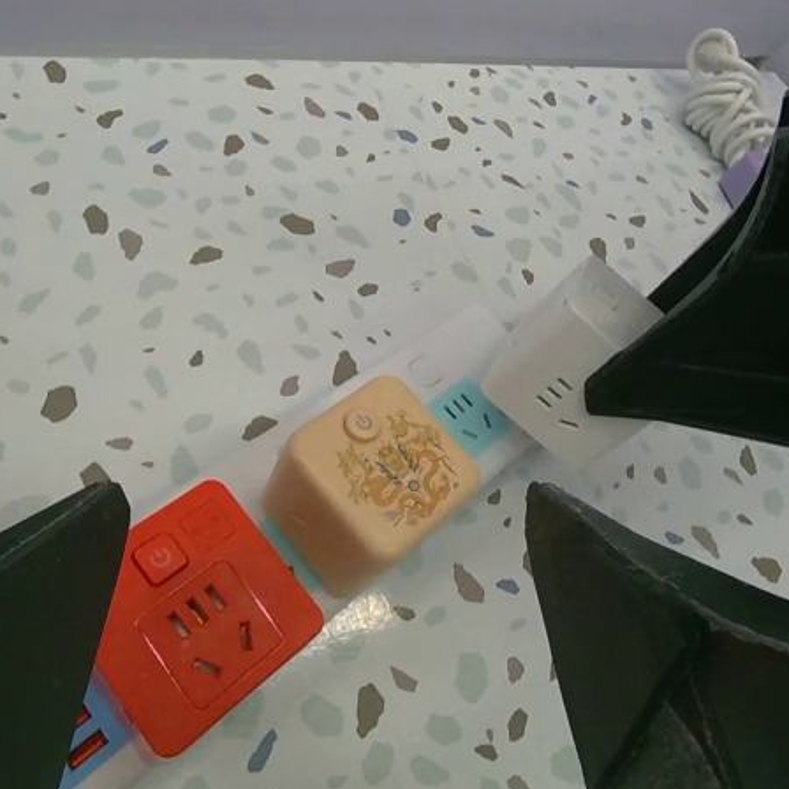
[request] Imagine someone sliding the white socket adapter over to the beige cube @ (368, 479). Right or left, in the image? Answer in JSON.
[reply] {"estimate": "left"}
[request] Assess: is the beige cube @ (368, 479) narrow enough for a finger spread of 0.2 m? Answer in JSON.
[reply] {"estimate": true}
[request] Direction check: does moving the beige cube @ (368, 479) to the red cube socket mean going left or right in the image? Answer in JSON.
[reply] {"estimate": "left"}
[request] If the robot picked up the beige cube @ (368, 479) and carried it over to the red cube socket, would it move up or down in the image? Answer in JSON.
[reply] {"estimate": "down"}
